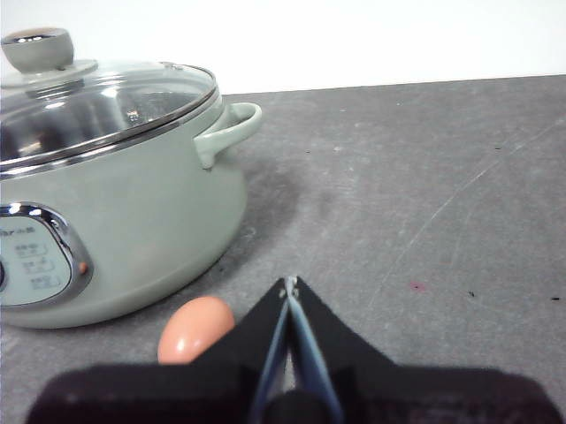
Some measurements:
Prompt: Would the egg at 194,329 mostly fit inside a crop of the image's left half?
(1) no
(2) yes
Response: (2) yes

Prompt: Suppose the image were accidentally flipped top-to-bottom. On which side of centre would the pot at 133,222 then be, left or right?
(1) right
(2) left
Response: (2) left

